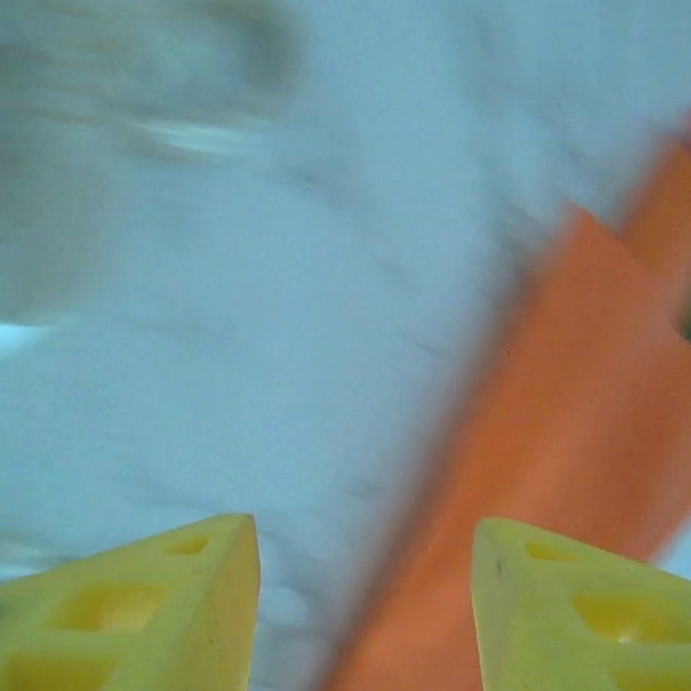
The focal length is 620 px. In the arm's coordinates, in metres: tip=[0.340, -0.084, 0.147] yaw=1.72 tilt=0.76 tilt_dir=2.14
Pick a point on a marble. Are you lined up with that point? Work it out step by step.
Marble: pixel (266, 361)
Going straight down, the gripper lands at: (86, 369)
Gap right in the image ≈ 0.066 m
Gap up in the image ≈ -0.007 m
Image right, in the arm's axes = (cos(yaw), sin(yaw)) = (cos(1.72), sin(1.72)) = (-0.149, 0.989)
Image up, in the arm's axes = (-sin(yaw), cos(yaw)) = (-0.989, -0.149)
Move = gap right × image right + gap up × image up = 0.066 × (-0.149, 0.989) + (-0.007) × (-0.989, -0.149) = (-0.003, 0.066) m
Target = tip + move = (0.340, -0.084) + (-0.003, 0.066) = (0.337, -0.018) m
Length of the move = √((-0.003)² + 0.066²) = 0.066 m
Lined up (within 0.02 m)? 0.066 ≥ 0.02, so no
